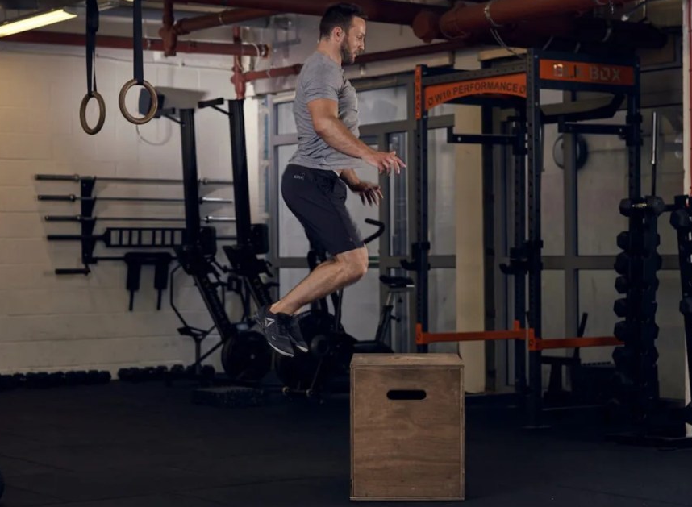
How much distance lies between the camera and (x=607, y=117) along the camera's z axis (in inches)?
278

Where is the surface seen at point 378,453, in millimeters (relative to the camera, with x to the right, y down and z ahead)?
(122, 745, 4505)

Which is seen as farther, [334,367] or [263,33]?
[263,33]

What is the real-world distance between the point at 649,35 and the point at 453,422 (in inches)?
145

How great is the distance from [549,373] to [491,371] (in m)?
0.44

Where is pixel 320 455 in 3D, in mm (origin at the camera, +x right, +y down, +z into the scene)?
(-120, 952, 5711)

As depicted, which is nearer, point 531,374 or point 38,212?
point 531,374

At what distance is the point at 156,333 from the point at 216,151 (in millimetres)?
1627

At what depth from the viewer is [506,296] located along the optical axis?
835 cm

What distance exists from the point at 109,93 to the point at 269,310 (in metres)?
5.49

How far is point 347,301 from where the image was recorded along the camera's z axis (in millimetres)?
9686

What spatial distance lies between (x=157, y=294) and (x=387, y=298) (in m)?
2.00

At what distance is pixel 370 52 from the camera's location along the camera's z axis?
9.11m

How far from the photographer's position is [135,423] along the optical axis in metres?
6.96

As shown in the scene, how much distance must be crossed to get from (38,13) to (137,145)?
1.81 meters

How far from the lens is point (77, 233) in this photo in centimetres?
951

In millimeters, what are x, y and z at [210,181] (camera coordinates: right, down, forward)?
(-1142, -603, 10173)

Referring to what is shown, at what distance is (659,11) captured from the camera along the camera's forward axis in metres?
7.36

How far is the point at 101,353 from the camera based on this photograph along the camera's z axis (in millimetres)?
9643

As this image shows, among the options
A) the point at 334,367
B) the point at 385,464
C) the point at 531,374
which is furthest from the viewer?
the point at 334,367

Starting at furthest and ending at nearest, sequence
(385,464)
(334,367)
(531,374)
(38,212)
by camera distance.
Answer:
(38,212)
(334,367)
(531,374)
(385,464)

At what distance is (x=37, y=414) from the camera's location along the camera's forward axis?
7.39 metres
